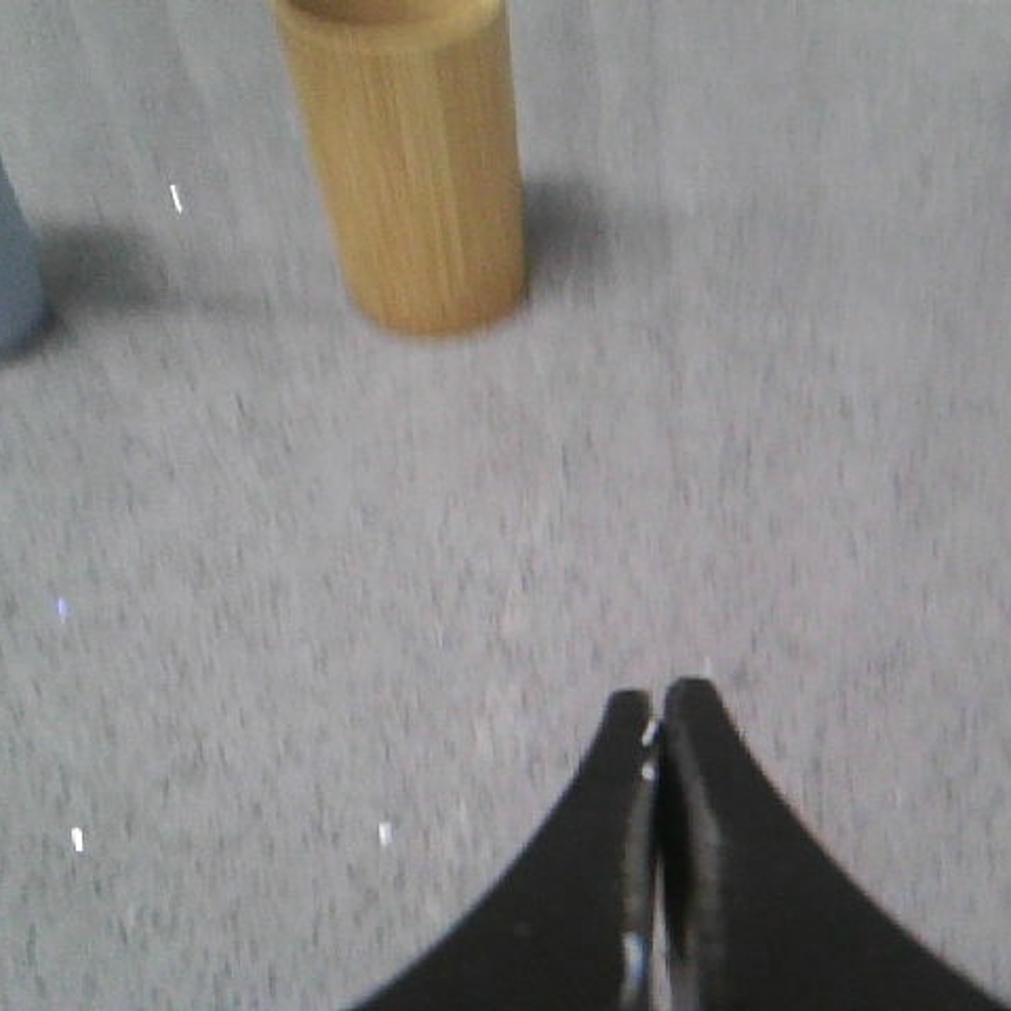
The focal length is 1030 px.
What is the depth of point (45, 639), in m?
0.342
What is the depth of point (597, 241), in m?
0.490
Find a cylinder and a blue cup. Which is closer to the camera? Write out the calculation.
Cylinder: pixel (405, 93), depth ≈ 34.6 cm
Blue cup: pixel (26, 304), depth ≈ 42.3 cm
Compare the depths: 34.6 < 42.3
Closer: cylinder
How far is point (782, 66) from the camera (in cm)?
59.9
